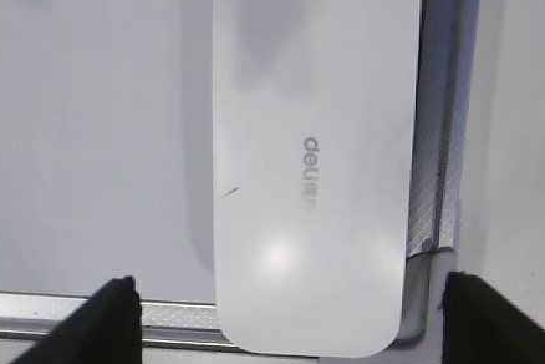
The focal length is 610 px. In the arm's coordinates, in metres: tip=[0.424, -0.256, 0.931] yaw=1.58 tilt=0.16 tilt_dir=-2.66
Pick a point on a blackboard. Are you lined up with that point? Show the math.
Blackboard: at (42, 97)
Spot straight below the gripper: (300, 205)
Gap right in the picture ~ -0.096 m
Gap up in the picture ~ 0.027 m
Picture right, in the arm's axes = (cos(yaw), sin(yaw)) = (cos(1.58), sin(1.58)) = (-0.009, 1.000)
Picture up, in the arm's axes = (-sin(yaw), cos(yaw)) = (-1.000, -0.009)
Move = gap right * picture right + gap up * picture up = -0.096 * (-0.009, 1.000) + 0.027 * (-1.000, -0.009) = (-0.026, -0.096) m
New position = tip + move = (0.424, -0.256) + (-0.026, -0.096) = (0.398, -0.352) m
Length of the move = sqrt((-0.026)**2 + (-0.096)**2) = 0.099 m
Lined up (within 0.02 m)? 0.099 >= 0.02, so no
